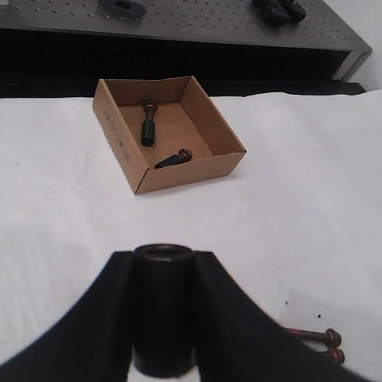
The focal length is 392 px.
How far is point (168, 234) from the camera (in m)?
0.440
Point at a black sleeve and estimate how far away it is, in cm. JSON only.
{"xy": [163, 319], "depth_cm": 10.6}
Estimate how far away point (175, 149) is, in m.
0.528
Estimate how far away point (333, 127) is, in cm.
69.6
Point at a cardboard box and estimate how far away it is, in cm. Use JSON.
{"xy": [116, 130], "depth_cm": 47.4}
